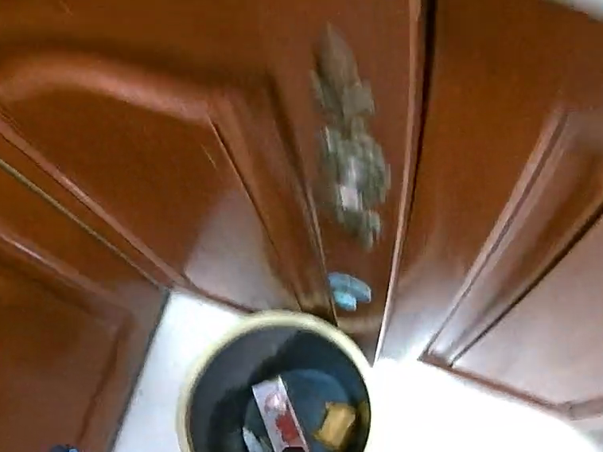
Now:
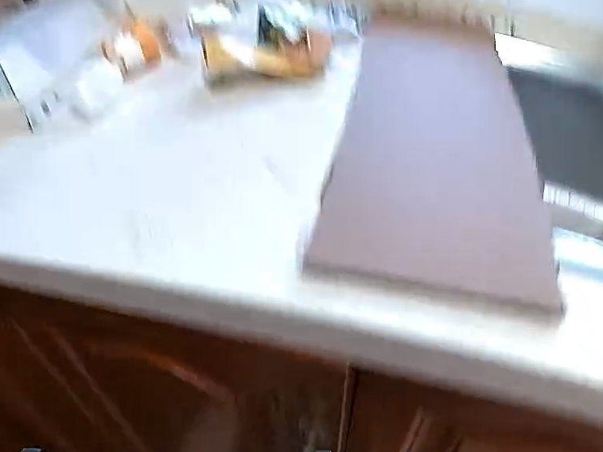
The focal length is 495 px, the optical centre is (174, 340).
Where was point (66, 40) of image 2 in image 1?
out of view
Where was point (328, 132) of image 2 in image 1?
out of view
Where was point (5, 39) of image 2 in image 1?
out of view
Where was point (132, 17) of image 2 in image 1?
out of view
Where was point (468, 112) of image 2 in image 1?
out of view
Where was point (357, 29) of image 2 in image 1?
out of view
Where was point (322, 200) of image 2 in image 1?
out of view
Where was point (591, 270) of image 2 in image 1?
out of view
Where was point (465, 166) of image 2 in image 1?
out of view
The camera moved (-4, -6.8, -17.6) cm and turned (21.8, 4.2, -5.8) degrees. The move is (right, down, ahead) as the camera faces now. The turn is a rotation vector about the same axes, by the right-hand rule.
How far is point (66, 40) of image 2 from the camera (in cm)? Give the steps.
Match in image 1: out of view, so can't triangulate
Estimated depth ≈ 54.1 cm
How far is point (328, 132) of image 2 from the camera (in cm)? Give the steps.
Match in image 1: out of view, so can't triangulate
Estimated depth ≈ 39.2 cm
